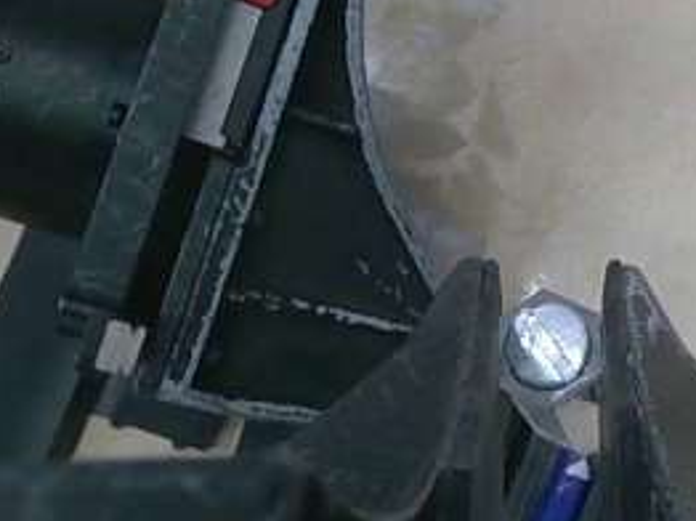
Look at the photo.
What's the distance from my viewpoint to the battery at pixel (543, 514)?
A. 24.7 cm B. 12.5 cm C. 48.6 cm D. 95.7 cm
A. 24.7 cm
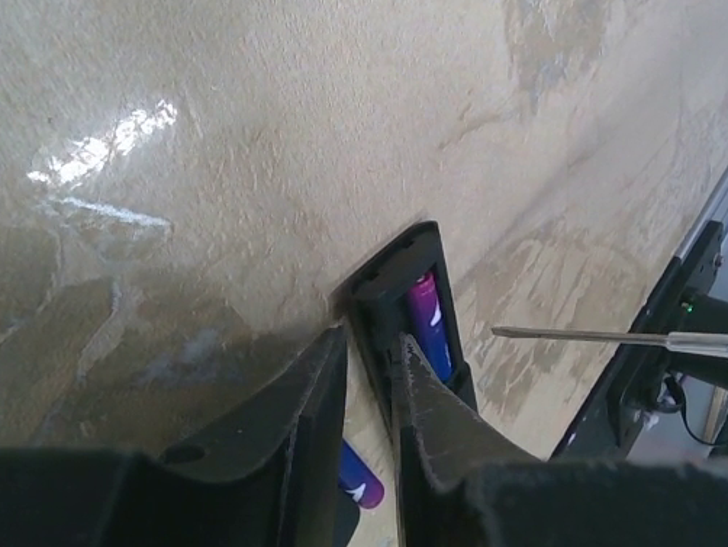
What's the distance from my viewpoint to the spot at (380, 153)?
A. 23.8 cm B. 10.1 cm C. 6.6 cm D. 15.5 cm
D. 15.5 cm
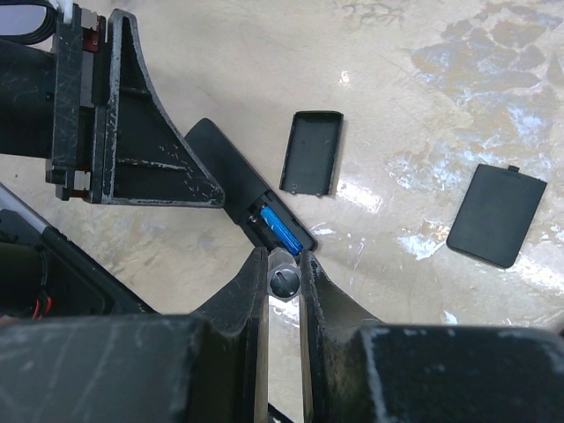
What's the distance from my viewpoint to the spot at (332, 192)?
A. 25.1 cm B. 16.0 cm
A. 25.1 cm
